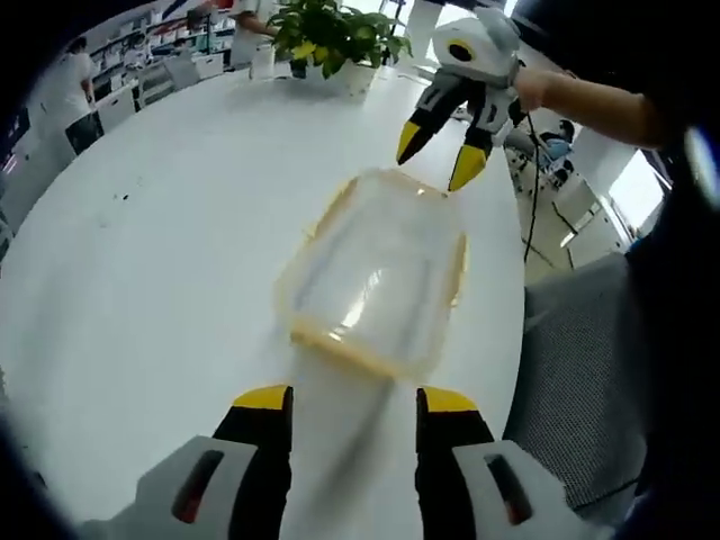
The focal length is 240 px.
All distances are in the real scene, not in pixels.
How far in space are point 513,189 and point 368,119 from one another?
0.38m

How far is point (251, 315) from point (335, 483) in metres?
0.16

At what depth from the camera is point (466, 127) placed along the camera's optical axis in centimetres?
62.5

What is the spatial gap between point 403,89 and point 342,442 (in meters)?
1.10

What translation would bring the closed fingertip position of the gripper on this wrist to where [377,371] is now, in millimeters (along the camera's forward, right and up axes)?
(66, 21, -28)

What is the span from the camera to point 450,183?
0.19 meters

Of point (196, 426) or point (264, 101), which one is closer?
point (196, 426)

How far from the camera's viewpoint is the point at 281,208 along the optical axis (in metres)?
0.26

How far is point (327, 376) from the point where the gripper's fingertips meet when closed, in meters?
0.07

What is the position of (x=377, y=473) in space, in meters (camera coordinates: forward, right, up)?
(0.145, 0.017, -0.157)

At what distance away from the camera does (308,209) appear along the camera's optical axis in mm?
267

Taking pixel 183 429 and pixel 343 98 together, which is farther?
pixel 343 98

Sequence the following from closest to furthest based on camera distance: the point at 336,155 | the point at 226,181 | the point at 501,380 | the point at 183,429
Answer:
the point at 183,429 < the point at 501,380 < the point at 226,181 < the point at 336,155

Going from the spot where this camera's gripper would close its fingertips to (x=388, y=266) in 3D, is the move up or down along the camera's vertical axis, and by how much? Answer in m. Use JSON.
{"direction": "up", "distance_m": 0.063}

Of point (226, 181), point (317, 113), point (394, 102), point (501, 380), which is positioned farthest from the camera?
point (394, 102)

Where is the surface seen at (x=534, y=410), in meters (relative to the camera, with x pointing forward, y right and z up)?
(0.189, 0.212, -0.156)

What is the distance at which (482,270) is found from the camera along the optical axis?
279 millimetres

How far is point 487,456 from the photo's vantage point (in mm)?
48

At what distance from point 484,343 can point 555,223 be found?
329.8cm

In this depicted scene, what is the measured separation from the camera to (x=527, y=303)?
28.7 centimetres

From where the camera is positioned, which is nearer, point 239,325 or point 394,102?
point 239,325

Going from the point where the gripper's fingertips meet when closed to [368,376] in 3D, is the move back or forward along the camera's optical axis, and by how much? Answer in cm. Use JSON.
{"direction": "forward", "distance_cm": 6.3}

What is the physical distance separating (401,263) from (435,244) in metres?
0.06

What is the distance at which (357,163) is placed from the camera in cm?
33.7

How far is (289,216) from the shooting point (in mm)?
256

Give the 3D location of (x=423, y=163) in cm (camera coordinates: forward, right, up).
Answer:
(38.5, 12.3, 20.8)

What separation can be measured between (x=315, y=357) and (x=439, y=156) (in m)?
0.44
